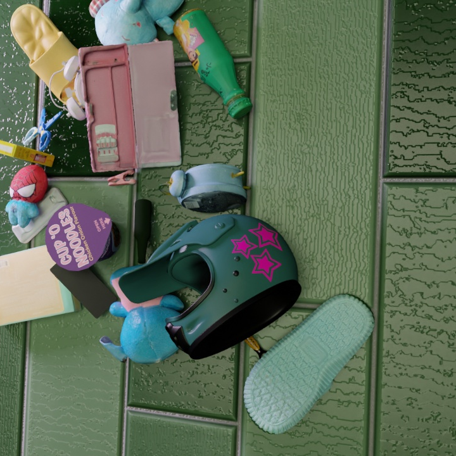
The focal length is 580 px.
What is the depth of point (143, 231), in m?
1.076
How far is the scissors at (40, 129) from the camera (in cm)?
117.7
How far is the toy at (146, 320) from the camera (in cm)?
107.1
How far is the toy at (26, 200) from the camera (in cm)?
117.7
